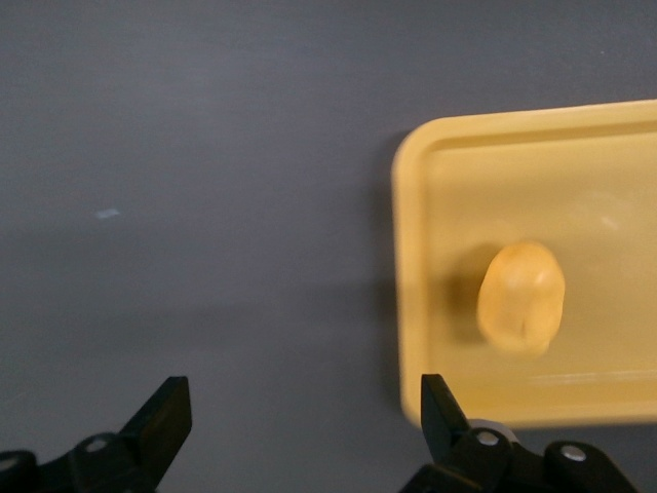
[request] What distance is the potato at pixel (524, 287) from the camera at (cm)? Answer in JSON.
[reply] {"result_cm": 29.6}
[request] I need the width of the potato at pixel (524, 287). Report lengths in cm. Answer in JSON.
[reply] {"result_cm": 6.2}
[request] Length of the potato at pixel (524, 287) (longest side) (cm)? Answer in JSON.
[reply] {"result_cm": 8.9}
